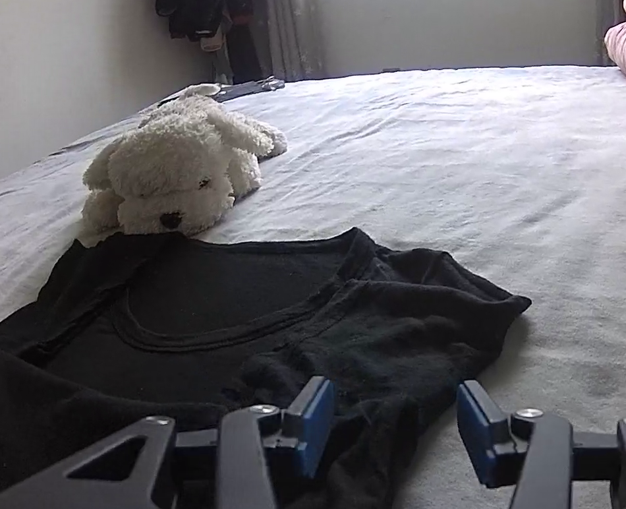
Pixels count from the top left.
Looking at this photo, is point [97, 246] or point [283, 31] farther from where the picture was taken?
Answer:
Point [283, 31].
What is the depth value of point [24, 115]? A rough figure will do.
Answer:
170cm.
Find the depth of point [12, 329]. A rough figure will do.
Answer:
34cm.
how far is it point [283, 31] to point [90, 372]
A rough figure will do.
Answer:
243cm.
